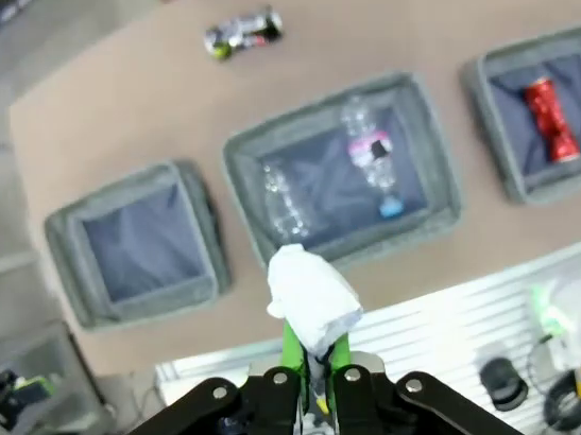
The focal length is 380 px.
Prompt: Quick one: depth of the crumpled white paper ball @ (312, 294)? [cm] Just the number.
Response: 12.2

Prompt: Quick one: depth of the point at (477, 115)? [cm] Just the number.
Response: 52.5

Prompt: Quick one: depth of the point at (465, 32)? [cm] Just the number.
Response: 51.5

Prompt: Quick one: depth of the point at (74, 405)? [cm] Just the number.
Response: 163.0

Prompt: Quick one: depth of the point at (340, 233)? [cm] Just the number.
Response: 57.6

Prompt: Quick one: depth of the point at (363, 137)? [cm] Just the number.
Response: 50.9

